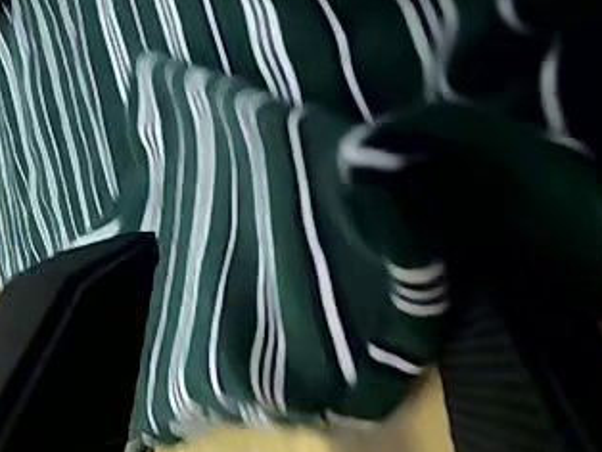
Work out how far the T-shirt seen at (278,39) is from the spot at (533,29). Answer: 5.4 cm
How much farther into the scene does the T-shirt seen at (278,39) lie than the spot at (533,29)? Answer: 3.8 cm
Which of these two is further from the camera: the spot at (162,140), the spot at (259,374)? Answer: the spot at (162,140)
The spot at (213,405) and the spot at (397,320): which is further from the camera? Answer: the spot at (213,405)
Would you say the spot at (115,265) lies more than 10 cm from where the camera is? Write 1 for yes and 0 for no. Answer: 0
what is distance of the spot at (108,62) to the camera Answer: 18.8 cm
